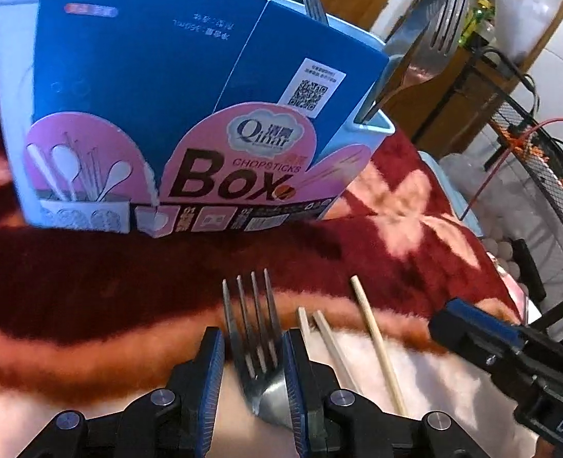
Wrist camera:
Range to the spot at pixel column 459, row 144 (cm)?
66.5 cm
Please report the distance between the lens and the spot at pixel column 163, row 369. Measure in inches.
4.1 in
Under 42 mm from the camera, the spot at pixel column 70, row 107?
No
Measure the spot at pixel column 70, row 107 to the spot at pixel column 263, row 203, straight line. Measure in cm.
9.7 cm
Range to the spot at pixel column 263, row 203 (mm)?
152 mm
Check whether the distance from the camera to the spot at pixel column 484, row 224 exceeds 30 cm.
Yes
